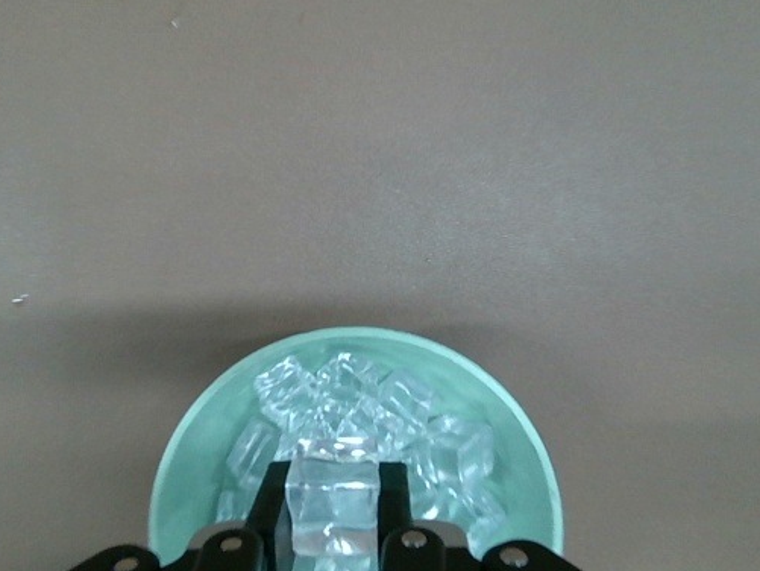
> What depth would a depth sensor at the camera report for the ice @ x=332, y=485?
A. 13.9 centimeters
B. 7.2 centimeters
A
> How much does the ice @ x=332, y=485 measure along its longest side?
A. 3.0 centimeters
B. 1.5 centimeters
A
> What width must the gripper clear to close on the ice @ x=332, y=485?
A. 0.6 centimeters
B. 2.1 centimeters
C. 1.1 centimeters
B
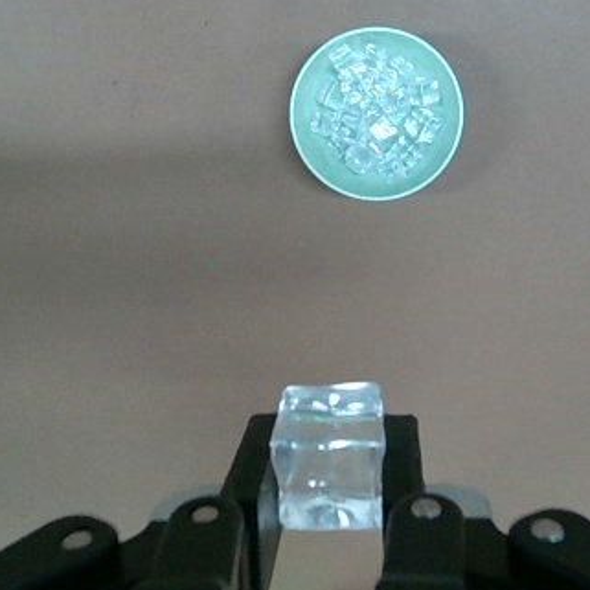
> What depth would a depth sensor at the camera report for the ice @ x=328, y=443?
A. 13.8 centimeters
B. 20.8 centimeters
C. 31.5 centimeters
A
